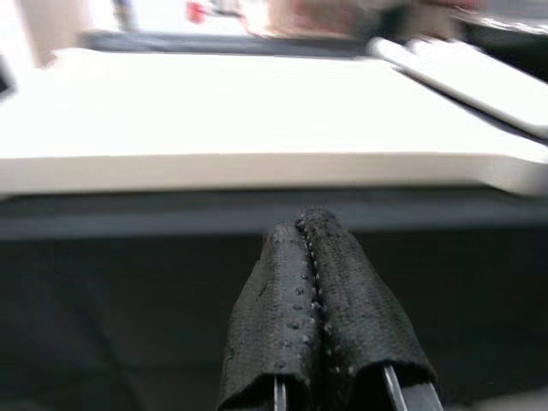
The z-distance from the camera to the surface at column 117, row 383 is 32.6 centimeters.
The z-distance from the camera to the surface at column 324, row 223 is 8.8 centimeters.
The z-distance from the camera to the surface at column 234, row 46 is 84.2 centimeters.
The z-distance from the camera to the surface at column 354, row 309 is 6.0 centimeters.
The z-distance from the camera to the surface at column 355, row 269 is 6.8 centimeters.
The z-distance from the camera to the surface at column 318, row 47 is 81.4 centimeters.
